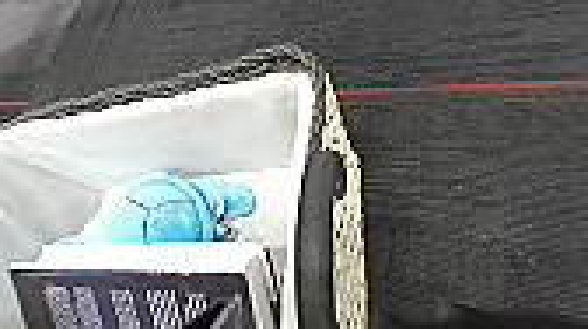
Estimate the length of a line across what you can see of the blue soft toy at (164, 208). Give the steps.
True span ~ 15.8 cm
Edge pixels: (98, 211), (248, 205)
Span in pixels = sqrt((248 - 98)**2 + (211 - 205)**2) = 150 px
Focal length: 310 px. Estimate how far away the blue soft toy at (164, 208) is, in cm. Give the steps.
Distance = focal length * true span / span in pixels = 310 * 15.8 / 150 = 32.7 cm
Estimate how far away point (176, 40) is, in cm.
56.9
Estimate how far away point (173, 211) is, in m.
0.31
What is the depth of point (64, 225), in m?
0.39
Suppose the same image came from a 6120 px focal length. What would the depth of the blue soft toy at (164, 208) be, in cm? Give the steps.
Distance = focal length * true span / span in pixels = 6120 * 15.8 / 150 = 644.6 cm
